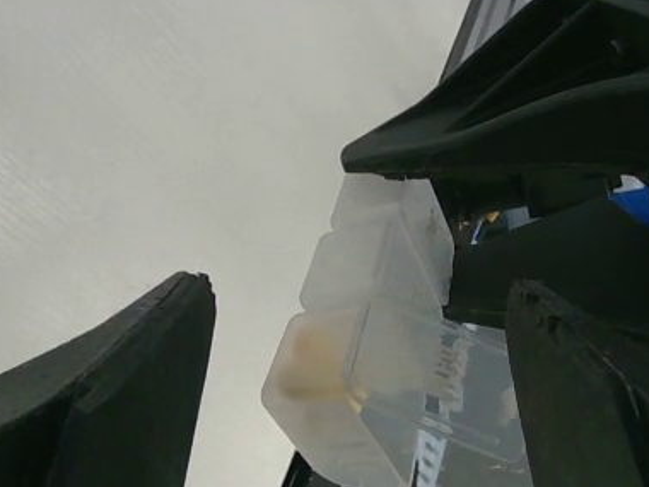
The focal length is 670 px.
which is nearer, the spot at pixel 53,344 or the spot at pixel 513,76 the spot at pixel 513,76
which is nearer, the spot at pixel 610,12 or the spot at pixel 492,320 the spot at pixel 610,12
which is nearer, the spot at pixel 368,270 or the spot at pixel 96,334 the spot at pixel 96,334
